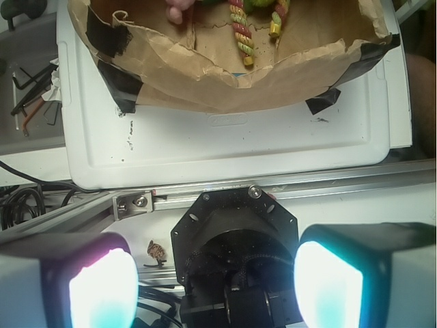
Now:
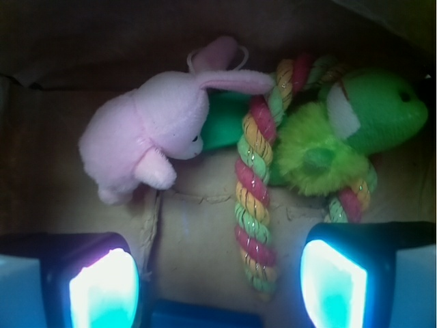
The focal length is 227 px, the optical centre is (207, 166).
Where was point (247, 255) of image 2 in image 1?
[239, 33]
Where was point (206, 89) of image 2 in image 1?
out of view
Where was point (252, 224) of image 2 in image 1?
[239, 17]
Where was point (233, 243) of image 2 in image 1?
[231, 44]
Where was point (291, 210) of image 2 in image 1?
[256, 25]
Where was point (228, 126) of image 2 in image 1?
out of view
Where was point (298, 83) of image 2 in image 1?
out of view
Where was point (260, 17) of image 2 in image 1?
out of view
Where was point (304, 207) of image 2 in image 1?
[262, 23]
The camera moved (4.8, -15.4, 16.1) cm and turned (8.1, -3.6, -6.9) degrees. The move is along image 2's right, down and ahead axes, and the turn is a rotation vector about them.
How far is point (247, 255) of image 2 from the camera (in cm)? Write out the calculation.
Same point in image 1: (239, 33)
Lens distortion: small
With the camera's turn undone = (239, 33) rotated by (-8.1, 3.6, 6.9) degrees = (264, 77)
Parallax in y = 77 − 255 = -178 px
Pixels from centre = 77 − 166 = -89 px
Depth = (focal length × move down − pixels from centre × move ahead) / parallax = (227 × (-15.4) − (-89) × 16.1) / (-178) = (-3495.8 − (-1432.9)) / (-178) = -2062.9 / (-178) = 11.6 cm
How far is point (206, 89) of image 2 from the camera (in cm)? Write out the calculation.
Same point in image 1: out of view, so can't triangulate
Depth ≈ 9.8 cm
